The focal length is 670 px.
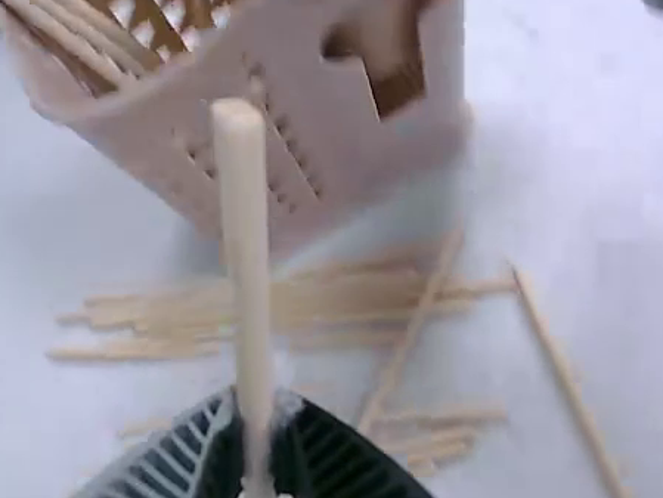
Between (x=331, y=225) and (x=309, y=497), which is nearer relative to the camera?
(x=309, y=497)

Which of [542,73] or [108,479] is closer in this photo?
[108,479]

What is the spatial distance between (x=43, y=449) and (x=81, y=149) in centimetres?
17.4

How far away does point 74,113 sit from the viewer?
206mm

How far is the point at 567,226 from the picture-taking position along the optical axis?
320mm

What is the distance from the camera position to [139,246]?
364mm

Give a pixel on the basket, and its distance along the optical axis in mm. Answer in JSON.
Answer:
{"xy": [319, 111], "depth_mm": 272}

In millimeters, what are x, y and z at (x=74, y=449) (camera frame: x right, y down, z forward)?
(-133, 104, 334)

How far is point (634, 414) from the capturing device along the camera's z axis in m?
0.29

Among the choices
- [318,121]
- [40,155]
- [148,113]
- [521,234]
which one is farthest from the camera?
[40,155]

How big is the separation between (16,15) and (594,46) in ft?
0.86

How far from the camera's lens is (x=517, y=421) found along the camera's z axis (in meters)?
0.30

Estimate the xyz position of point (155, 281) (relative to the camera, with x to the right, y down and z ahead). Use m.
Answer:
(-0.095, 0.017, 0.356)

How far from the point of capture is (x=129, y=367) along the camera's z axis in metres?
0.34

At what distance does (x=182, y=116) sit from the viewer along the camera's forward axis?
228 millimetres

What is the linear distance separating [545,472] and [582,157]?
5.79 inches

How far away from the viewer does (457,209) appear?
33.4cm

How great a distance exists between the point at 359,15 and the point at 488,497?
0.20 metres
